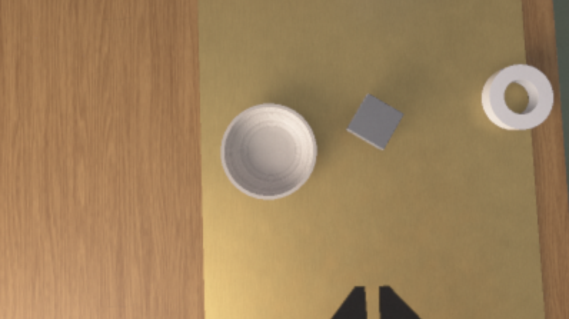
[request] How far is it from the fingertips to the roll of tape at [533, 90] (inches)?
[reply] The gap from the gripper tips to the roll of tape is around 12 in.
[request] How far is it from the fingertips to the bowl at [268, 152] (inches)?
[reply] The gap from the gripper tips to the bowl is around 11 in.
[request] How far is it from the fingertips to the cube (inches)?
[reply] The gap from the gripper tips to the cube is around 9 in.
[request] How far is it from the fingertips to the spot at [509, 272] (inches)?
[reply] The gap from the gripper tips to the spot at [509, 272] is around 12 in.
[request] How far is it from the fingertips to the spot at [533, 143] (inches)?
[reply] The gap from the gripper tips to the spot at [533, 143] is around 13 in.
